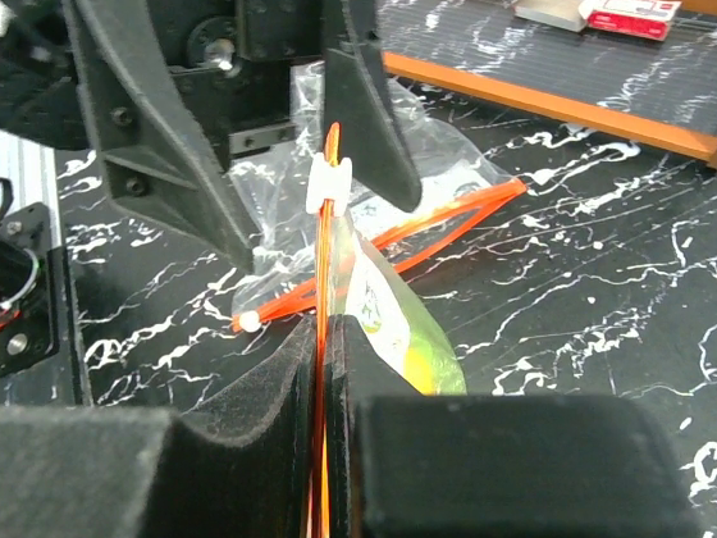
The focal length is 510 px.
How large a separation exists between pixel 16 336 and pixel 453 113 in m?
0.482

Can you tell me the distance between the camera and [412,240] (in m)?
0.442

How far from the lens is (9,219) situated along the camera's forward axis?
563 mm

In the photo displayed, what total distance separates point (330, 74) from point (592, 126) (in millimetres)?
297

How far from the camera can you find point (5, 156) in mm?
629

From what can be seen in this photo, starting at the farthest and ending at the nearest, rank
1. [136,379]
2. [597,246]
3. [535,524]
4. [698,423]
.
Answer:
[136,379]
[597,246]
[698,423]
[535,524]

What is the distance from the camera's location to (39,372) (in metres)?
0.465

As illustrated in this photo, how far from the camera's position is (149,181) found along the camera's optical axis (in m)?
0.208

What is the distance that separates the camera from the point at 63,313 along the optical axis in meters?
0.489

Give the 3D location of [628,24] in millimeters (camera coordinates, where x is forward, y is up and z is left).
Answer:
(479, 234, -258)

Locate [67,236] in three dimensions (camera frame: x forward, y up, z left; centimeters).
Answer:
(53.8, 3.5, 31.5)

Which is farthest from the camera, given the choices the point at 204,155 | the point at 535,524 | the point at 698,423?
the point at 698,423

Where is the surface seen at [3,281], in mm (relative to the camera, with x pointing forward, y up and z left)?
(470, -12, 338)

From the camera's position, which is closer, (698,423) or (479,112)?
(698,423)

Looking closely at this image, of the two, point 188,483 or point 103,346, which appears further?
point 103,346

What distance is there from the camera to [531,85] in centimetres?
47.8

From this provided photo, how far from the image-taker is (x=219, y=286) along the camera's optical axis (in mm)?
465

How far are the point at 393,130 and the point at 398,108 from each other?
0.870 ft

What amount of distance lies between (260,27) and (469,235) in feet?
0.882

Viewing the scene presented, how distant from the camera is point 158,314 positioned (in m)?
0.466

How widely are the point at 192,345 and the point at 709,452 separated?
448 mm

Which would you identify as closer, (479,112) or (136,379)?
(136,379)

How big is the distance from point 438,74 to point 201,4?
0.342m
